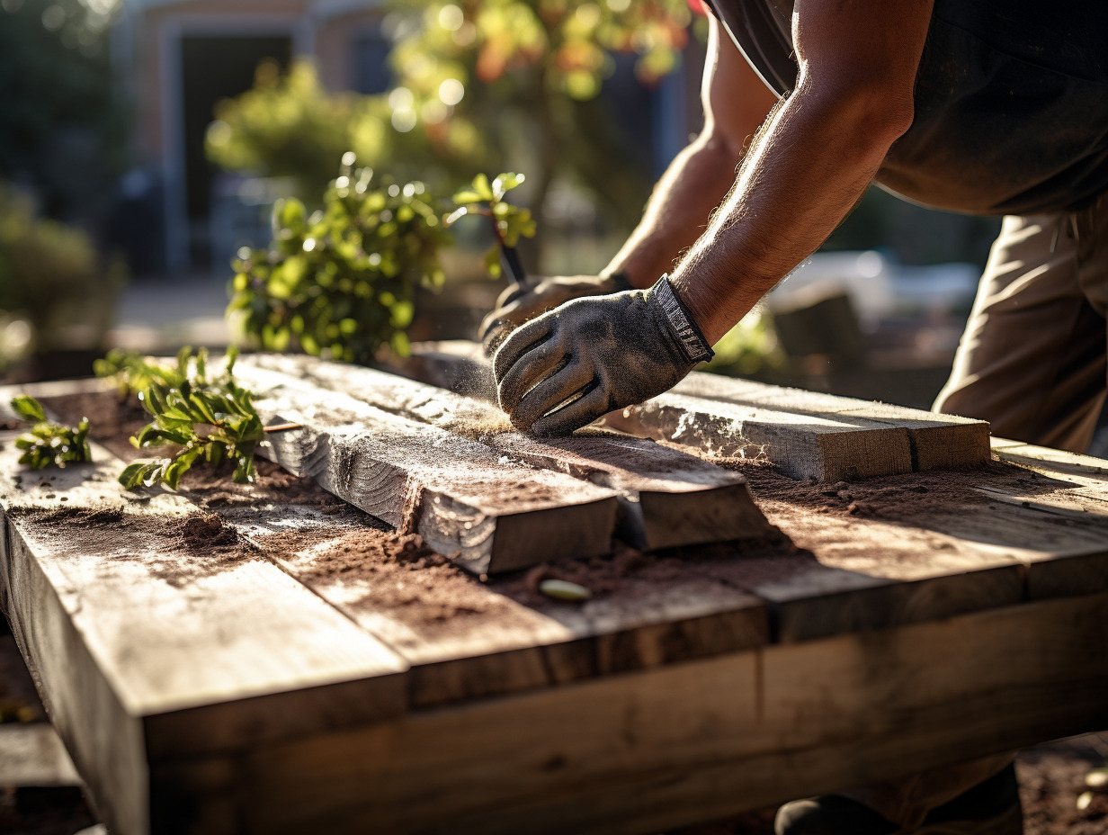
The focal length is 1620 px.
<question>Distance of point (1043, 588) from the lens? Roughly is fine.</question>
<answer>Around 1.1 m.</answer>
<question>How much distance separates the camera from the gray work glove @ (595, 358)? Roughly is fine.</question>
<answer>Around 1.3 m.</answer>
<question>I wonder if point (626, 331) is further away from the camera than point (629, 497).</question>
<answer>Yes.</answer>
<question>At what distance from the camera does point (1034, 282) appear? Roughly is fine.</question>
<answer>Around 1.8 m.</answer>
